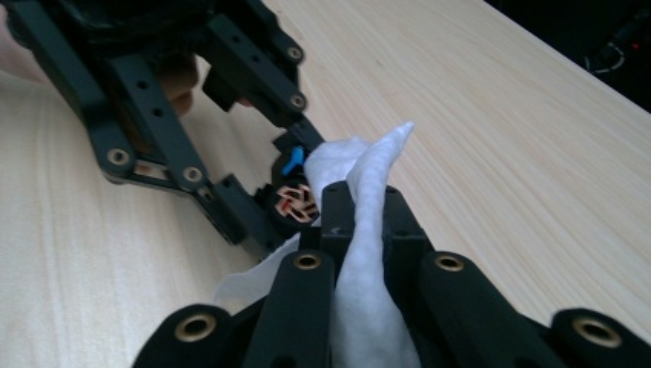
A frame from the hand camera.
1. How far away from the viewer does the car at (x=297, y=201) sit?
The car at (x=297, y=201) sits about 111 mm away.
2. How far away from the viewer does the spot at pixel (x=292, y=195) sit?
The spot at pixel (x=292, y=195) sits about 115 mm away.
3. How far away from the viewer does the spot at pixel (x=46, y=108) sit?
The spot at pixel (x=46, y=108) sits about 208 mm away.
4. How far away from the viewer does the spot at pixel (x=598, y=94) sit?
The spot at pixel (x=598, y=94) sits about 353 mm away.
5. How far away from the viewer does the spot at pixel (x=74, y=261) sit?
The spot at pixel (x=74, y=261) sits about 155 mm away.
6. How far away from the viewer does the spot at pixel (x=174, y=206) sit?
The spot at pixel (x=174, y=206) sits about 182 mm away.
